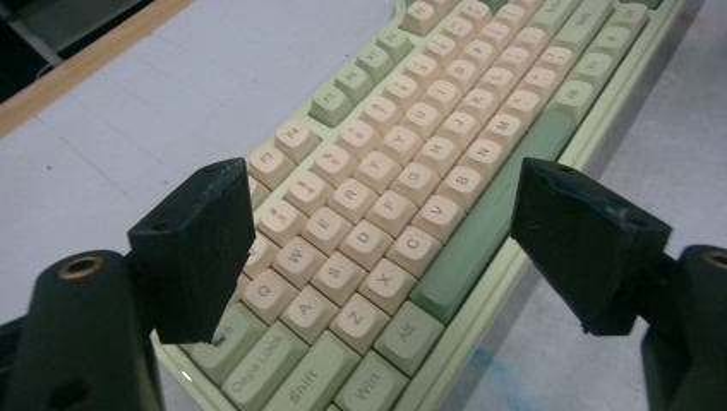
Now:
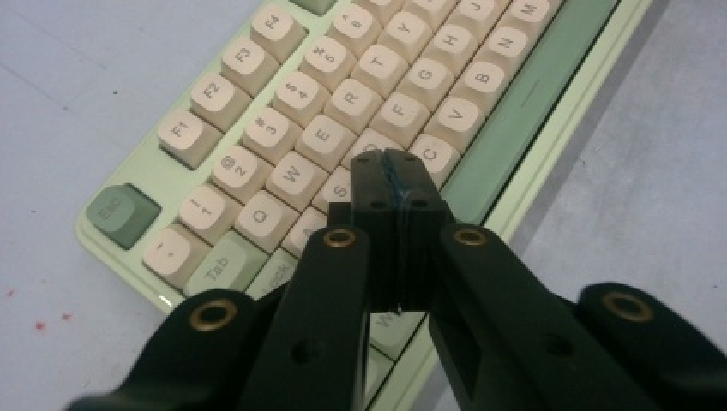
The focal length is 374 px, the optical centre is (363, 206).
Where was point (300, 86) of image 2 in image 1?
[309, 183]
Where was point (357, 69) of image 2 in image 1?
[357, 170]
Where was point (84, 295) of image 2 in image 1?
hidden
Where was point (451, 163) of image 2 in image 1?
[432, 252]
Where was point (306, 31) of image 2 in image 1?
[320, 139]
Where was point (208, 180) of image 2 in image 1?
hidden
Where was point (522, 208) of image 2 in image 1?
[496, 295]
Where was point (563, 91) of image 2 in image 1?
hidden
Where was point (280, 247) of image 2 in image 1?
[278, 319]
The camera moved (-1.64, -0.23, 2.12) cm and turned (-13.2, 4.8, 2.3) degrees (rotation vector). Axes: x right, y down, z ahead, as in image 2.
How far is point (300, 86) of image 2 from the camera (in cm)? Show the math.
Match in image 1: (309, 183)
Lens distortion: small
With the camera's turn undone = (309, 183) rotated by (13.2, -4.8, -2.3) degrees = (271, 96)
Shift in x = 271 − 300 = -29 px
Pixels from centre = 271 − 363 = -92 px
Depth = (focal length × move right − pixels from centre × move ahead) / shift = (374 × (-1.64) − (-92) × 2.12) / (-29) = (-613.36 − (-195.04)) / (-29) = -418.32 / (-29) = 14.4 cm
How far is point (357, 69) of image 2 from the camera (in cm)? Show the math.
Match in image 1: (357, 170)
Lens distortion: small
With the camera's turn undone = (357, 170) rotated by (13.2, -4.8, -2.3) degrees = (321, 80)
Shift in x = 321 − 357 = -36 px
Pixels from centre = 321 − 363 = -42 px
Depth = (focal length × move right − pixels from centre × move ahead) / shift = (374 × (-1.64) − (-42) × 2.12) / (-36) = (-613.36 − (-89.04)) / (-36) = -524.32 / (-36) = 14.6 cm
